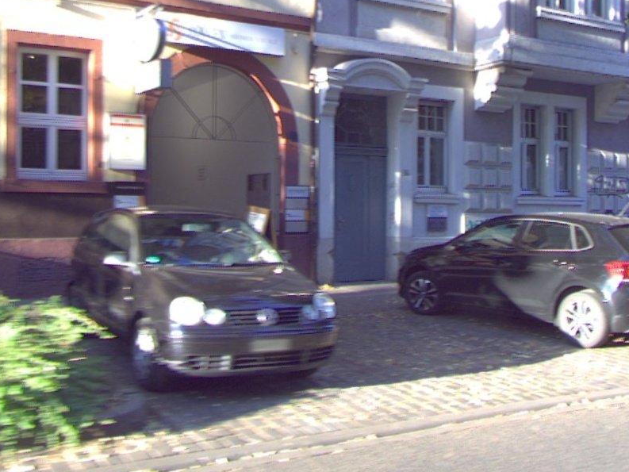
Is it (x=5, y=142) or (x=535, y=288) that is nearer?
(x=535, y=288)

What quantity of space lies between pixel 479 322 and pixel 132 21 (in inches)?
268

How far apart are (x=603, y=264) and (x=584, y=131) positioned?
10055mm

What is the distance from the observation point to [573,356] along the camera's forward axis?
27.3 feet

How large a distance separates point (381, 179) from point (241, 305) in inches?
368

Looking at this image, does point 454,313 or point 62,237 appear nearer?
point 454,313

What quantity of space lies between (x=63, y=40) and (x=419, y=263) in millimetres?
6155

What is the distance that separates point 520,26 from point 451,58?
4.86 ft

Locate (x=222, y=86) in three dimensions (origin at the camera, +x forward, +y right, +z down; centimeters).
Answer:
(1604, -192, -299)

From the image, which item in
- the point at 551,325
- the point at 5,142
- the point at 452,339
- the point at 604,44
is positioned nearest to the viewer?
the point at 452,339

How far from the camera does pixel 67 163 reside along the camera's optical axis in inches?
501

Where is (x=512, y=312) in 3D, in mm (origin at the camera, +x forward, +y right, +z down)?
(10331, 2569, 946)

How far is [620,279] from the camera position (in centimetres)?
868

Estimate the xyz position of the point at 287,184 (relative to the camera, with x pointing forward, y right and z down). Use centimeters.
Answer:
(1365, -48, -87)

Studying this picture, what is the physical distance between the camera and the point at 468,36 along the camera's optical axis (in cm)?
1582

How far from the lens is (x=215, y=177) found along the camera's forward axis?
16347 millimetres

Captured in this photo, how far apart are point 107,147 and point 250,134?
12.5ft

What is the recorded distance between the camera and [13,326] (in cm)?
578

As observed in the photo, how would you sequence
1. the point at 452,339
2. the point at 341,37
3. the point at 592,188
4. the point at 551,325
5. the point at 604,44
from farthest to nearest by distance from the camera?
the point at 592,188 → the point at 604,44 → the point at 341,37 → the point at 551,325 → the point at 452,339

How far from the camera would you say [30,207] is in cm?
1125

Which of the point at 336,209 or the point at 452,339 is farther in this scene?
the point at 336,209

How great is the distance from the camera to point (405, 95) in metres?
14.7

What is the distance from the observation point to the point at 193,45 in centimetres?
1254
